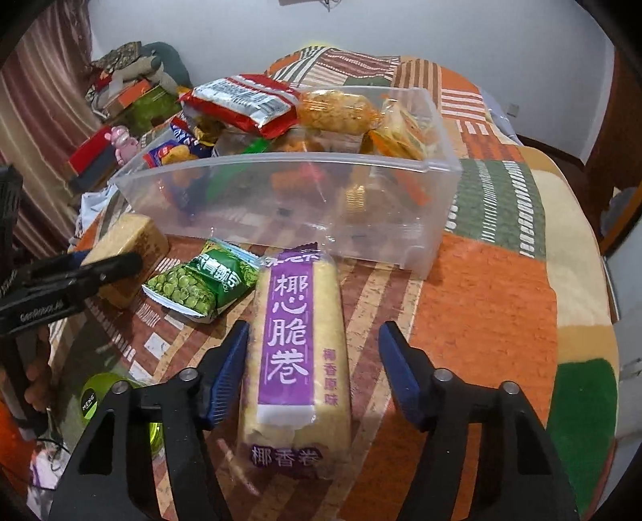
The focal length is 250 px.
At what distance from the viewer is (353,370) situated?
111 millimetres

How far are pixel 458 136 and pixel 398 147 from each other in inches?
10.64

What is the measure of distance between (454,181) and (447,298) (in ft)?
0.240

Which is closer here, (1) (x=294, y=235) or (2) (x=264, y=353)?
(2) (x=264, y=353)

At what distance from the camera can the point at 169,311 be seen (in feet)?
0.482

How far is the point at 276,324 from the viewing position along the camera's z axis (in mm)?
105

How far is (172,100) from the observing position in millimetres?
1170

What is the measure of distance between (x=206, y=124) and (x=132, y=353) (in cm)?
19.8

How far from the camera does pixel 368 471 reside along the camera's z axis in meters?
0.078

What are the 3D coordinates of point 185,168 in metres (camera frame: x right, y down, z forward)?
(-0.074, -0.056, 0.122)

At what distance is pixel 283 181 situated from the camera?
0.115 meters

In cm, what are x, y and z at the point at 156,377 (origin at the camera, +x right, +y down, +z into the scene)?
(-9.4, 6.7, 11.6)

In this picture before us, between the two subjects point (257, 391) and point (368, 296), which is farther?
point (368, 296)

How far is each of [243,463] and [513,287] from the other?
0.177 m

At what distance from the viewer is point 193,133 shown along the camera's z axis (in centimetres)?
18.7

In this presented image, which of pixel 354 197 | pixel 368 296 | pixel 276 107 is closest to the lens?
pixel 354 197

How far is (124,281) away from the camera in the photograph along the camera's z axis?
14.8 cm
